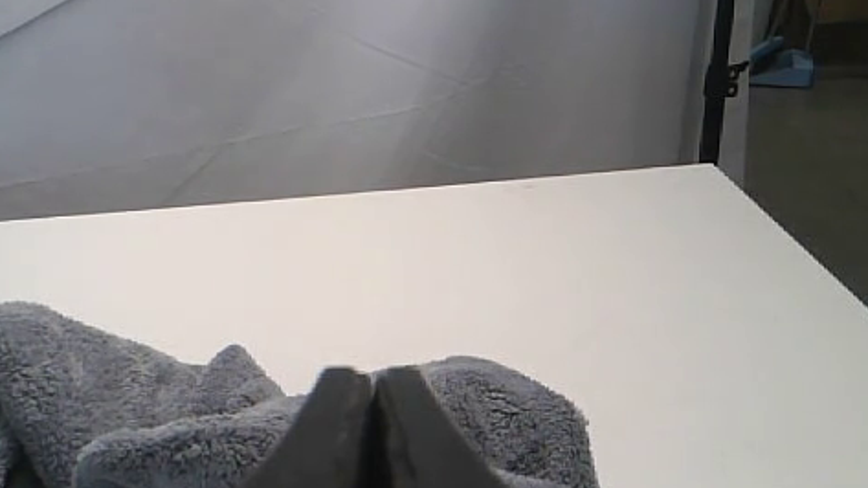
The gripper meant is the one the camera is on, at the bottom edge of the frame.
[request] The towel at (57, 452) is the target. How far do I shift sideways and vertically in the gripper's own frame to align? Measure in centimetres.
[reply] left 7.8 cm, then down 6.3 cm
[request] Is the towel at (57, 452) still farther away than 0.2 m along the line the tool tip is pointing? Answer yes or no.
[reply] no
